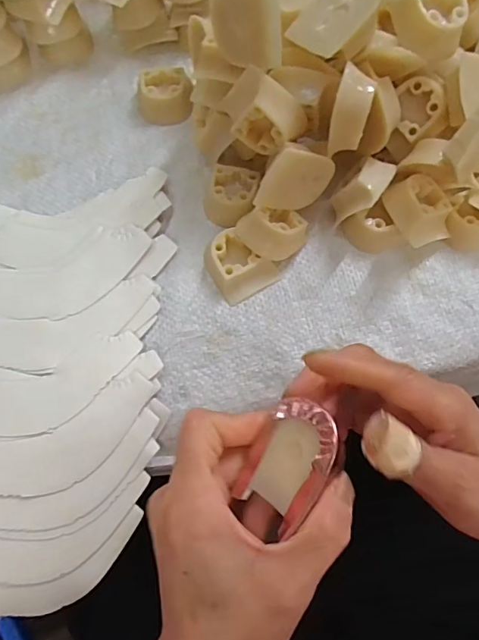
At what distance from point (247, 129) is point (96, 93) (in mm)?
142

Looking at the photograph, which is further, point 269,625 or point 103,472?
point 103,472

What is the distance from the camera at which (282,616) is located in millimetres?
172

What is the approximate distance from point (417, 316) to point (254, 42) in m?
0.180

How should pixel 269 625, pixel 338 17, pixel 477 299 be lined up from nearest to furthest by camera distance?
pixel 269 625
pixel 338 17
pixel 477 299

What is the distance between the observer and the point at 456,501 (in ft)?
0.644

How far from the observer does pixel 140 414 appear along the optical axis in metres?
0.265

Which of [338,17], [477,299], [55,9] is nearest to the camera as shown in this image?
[338,17]

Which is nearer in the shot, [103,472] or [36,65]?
[103,472]

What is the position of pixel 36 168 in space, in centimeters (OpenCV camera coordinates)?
(-13.8, -10.3, 32.6)

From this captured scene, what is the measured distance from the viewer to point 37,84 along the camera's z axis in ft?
1.149

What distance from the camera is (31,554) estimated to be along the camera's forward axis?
250mm

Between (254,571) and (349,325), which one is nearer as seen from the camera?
(254,571)

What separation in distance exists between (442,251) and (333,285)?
2.99 inches

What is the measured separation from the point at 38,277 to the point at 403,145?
0.783 ft

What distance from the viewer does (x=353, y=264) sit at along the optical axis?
0.986ft

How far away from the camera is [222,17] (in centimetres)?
24.8

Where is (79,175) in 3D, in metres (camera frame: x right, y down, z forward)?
(-0.108, -0.098, 0.325)

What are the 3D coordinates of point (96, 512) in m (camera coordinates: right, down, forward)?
(-0.077, 0.105, 0.253)

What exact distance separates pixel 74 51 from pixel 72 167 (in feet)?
0.329

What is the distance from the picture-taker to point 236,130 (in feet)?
0.903

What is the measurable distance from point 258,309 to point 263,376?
42 mm

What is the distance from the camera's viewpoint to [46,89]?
0.349m
